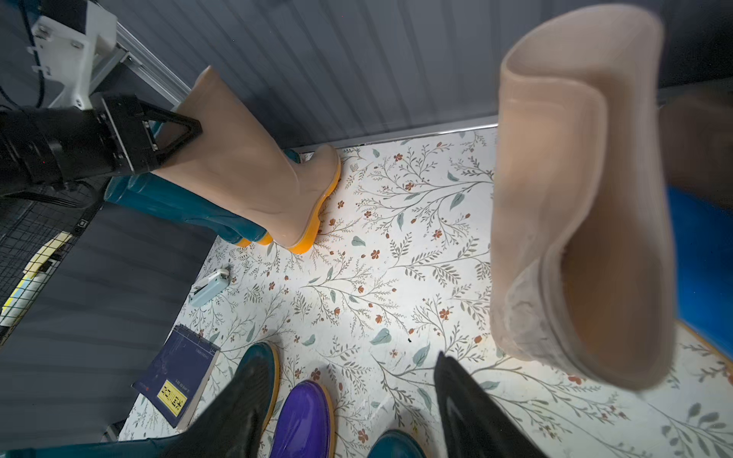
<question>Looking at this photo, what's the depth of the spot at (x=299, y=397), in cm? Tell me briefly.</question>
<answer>The z-distance from the camera to the spot at (x=299, y=397) is 35.1 cm.</answer>
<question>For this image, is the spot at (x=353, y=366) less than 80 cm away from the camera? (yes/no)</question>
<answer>Yes</answer>
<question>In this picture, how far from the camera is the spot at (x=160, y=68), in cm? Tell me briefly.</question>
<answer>The depth of the spot at (x=160, y=68) is 61.9 cm.</answer>
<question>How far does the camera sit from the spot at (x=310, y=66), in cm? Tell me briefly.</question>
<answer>The spot at (x=310, y=66) appears at a camera distance of 49.5 cm.</answer>
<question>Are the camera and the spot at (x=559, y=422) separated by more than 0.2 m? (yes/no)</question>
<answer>Yes</answer>
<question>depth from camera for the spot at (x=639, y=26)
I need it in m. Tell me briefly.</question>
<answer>In this image, the depth of the spot at (x=639, y=26) is roughly 0.109 m.</answer>
